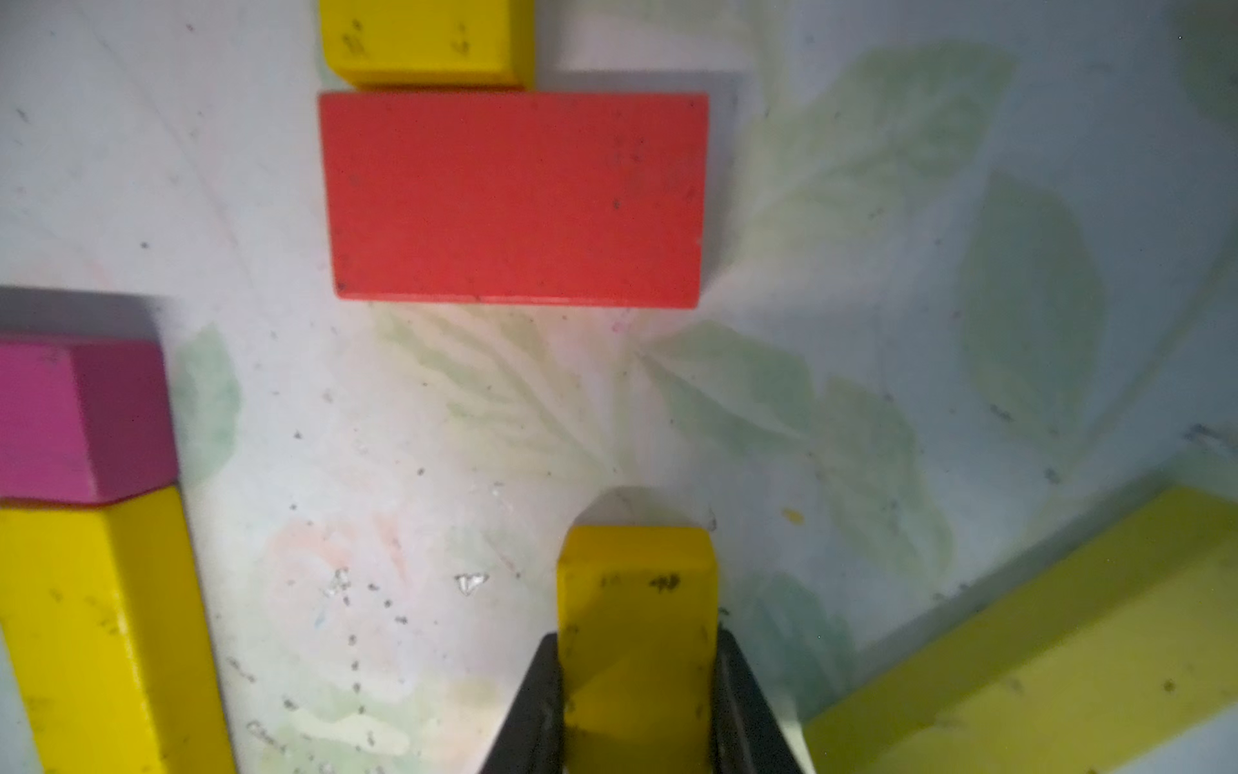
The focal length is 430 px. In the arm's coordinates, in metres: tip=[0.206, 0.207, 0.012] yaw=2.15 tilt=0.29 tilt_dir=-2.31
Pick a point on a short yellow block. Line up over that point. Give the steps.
Short yellow block: pixel (638, 576)
Where the gripper would land: (623, 645)
Offset right in the image ≈ 0.004 m
Offset up in the image ≈ 0.024 m
Image right, in the arm's axes = (cos(yaw), sin(yaw)) = (cos(2.15), sin(2.15)) = (-0.547, 0.837)
Image up, in the arm's axes = (-sin(yaw), cos(yaw)) = (-0.837, -0.547)
Move = offset right · image right + offset up · image up = 0.004 · (-0.547, 0.837) + 0.024 · (-0.837, -0.547) = (-0.022, -0.010) m
Target = tip + move = (0.206, 0.207) + (-0.022, -0.010) = (0.184, 0.197) m
Distance to move = √((-0.022)² + (-0.010)²) = 0.024 m
Lined up to begin with (within 0.02 m)? 0.024 ≥ 0.02, so no
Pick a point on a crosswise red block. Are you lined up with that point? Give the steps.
Crosswise red block: pixel (500, 197)
Where the gripper would land: (623, 645)
Offset right in the image ≈ -0.019 m
Offset up in the image ≈ 0.083 m
Image right, in the arm's axes = (cos(yaw), sin(yaw)) = (cos(2.15), sin(2.15)) = (-0.547, 0.837)
Image up, in the arm's axes = (-sin(yaw), cos(yaw)) = (-0.837, -0.547)
Move = offset right · image right + offset up · image up = -0.019 · (-0.547, 0.837) + 0.083 · (-0.837, -0.547) = (-0.059, -0.061) m
Target = tip + move = (0.206, 0.207) + (-0.059, -0.061) = (0.147, 0.146) m
Distance to move = √((-0.059)² + (-0.061)²) = 0.085 m
Lined up (within 0.02 m)? 0.085 ≥ 0.02, so no
